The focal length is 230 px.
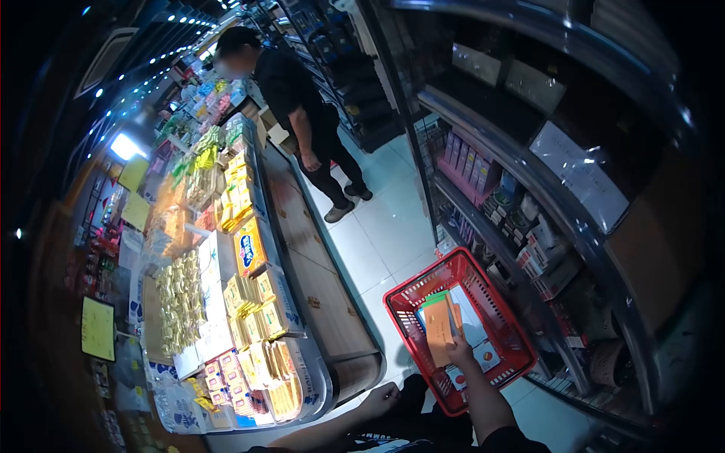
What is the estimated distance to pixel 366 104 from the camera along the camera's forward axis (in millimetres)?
1672

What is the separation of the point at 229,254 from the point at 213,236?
0.113m

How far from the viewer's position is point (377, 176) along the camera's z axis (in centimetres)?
184.3

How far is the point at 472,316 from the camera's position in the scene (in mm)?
774

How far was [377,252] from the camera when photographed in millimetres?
1631

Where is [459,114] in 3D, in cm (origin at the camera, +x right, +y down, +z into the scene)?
(17.9, -21.9, 37.3)

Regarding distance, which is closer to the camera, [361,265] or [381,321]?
[381,321]

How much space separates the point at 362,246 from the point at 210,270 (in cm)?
106.6

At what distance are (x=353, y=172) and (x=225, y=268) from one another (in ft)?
3.512

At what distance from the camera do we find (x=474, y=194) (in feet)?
1.989

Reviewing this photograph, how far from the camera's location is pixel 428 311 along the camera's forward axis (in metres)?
0.795

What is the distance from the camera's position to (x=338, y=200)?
5.252 feet

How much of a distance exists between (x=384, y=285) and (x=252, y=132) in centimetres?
151.7

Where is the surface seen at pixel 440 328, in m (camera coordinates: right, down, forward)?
(0.257, 0.332, 0.709)

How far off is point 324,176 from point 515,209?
1.149 meters

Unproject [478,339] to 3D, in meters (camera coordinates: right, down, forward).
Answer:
(0.421, 0.407, 0.718)

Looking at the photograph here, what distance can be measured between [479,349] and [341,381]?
0.522 m

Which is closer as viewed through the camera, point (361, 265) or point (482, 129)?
point (482, 129)

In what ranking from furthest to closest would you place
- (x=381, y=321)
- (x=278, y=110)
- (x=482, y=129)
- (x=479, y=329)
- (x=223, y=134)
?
(x=223, y=134) → (x=381, y=321) → (x=278, y=110) → (x=479, y=329) → (x=482, y=129)

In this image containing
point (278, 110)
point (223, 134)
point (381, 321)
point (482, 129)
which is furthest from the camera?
point (223, 134)

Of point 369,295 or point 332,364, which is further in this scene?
point 369,295

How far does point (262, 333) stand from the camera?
0.666 metres

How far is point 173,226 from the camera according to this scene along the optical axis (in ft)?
2.790
